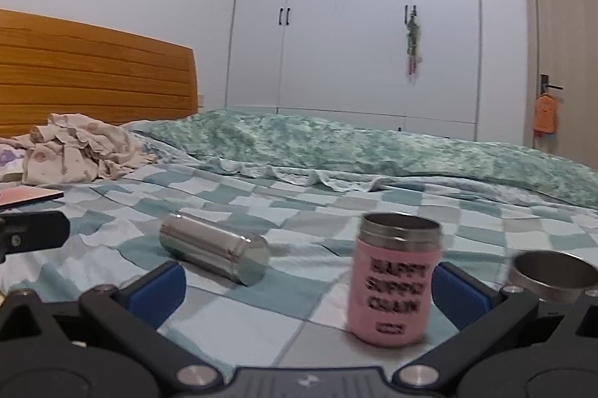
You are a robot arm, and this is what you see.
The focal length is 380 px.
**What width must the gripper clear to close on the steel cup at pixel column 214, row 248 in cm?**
5.6 cm.

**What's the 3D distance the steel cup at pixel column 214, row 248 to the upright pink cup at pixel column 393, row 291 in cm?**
22.9 cm.

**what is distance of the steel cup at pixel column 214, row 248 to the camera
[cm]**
43.9 cm.

